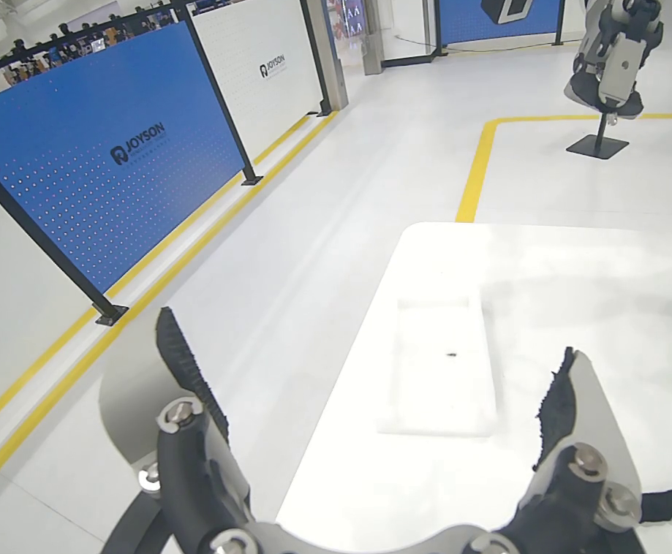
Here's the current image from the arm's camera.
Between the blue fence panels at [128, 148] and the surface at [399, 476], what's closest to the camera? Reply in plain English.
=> Depth-wise, of the blue fence panels at [128, 148] and the surface at [399, 476], the nearer is the surface at [399, 476].
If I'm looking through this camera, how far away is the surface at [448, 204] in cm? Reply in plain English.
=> The surface at [448, 204] sits 205 centimetres from the camera.
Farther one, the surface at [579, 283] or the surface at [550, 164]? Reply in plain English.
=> Given the surface at [579, 283] and the surface at [550, 164], the farther one from the lens is the surface at [550, 164].
